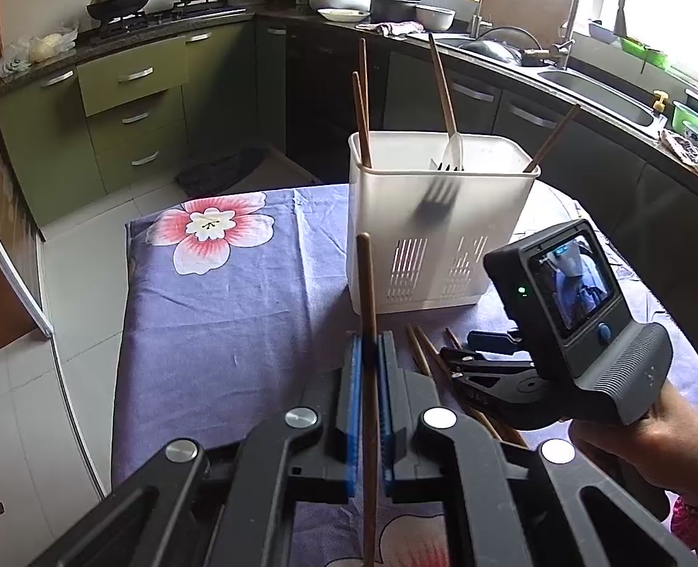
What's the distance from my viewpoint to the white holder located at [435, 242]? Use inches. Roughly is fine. 12
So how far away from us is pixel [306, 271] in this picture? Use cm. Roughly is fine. 40
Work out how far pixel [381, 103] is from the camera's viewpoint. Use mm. 1180
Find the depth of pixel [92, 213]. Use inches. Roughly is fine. 61
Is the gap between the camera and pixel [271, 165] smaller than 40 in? no
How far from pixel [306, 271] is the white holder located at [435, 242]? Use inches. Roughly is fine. 6
